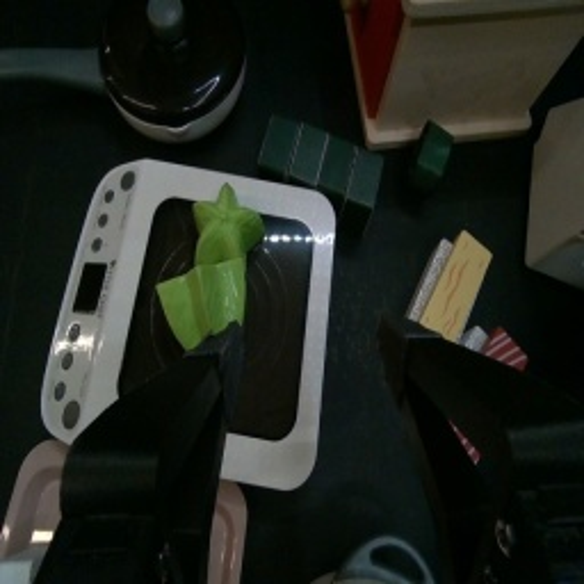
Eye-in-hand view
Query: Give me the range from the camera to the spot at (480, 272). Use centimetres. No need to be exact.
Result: About 27 cm
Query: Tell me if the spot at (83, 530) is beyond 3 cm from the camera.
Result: Yes
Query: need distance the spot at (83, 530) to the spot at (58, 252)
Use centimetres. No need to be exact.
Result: About 27 cm
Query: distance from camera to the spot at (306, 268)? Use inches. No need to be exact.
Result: About 10 in
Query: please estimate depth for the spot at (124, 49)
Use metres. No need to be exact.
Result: About 0.27 m
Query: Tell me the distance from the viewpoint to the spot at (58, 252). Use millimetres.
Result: About 282 mm
